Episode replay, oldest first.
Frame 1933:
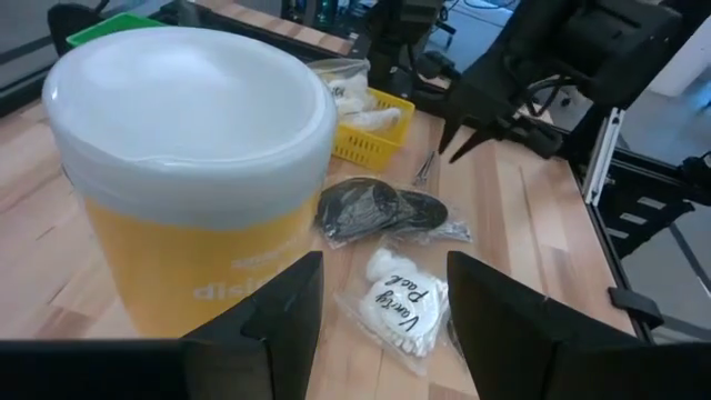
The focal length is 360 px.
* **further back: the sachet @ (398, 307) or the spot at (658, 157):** the spot at (658, 157)
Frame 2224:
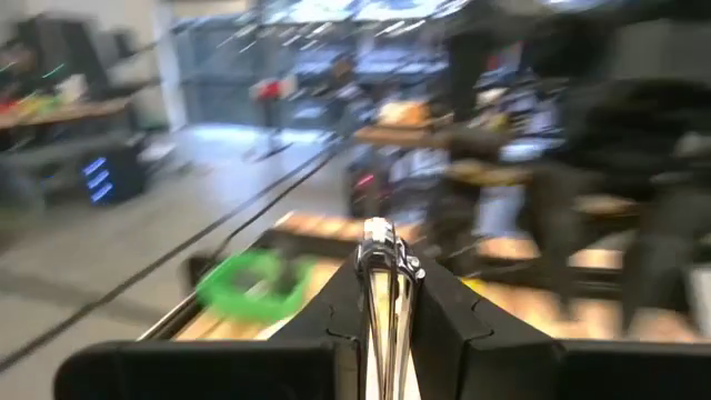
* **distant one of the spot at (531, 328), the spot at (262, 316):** the spot at (262, 316)
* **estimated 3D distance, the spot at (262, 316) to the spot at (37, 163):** 337.1 cm
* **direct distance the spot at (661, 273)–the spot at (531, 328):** 14.8 cm
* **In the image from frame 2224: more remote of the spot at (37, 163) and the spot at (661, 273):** the spot at (37, 163)
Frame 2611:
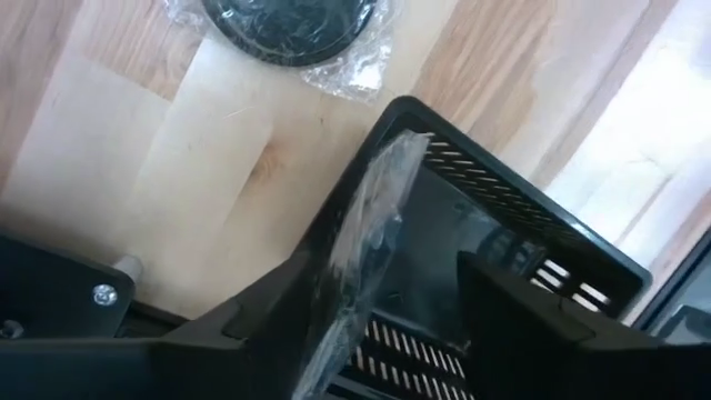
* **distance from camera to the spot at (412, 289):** 20.5 cm
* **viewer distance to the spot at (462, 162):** 14.5 cm
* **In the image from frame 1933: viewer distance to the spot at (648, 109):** 333.0 cm
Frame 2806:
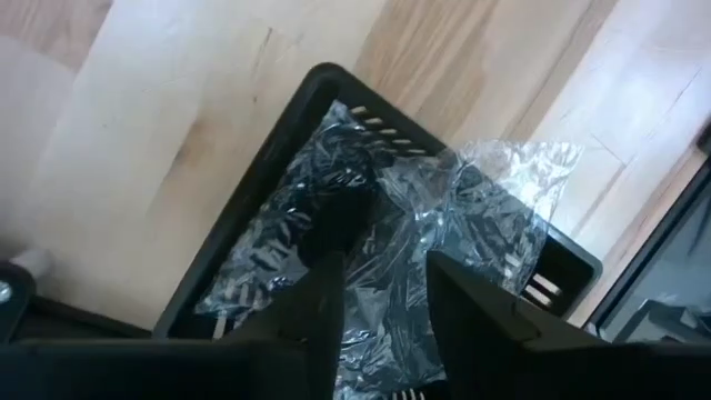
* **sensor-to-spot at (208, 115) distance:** 15.3 cm
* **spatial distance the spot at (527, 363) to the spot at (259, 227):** 9.7 cm
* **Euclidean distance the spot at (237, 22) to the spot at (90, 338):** 14.7 cm
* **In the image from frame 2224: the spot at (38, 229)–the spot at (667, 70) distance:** 378.8 cm
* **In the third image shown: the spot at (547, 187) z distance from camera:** 20.5 cm
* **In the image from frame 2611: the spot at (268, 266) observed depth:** 18.6 cm
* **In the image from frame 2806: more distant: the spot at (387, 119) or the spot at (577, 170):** the spot at (577, 170)
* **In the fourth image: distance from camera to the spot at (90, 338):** 15.3 cm
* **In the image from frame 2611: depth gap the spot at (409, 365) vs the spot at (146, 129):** 3.1 cm
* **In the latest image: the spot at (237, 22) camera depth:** 14.5 cm
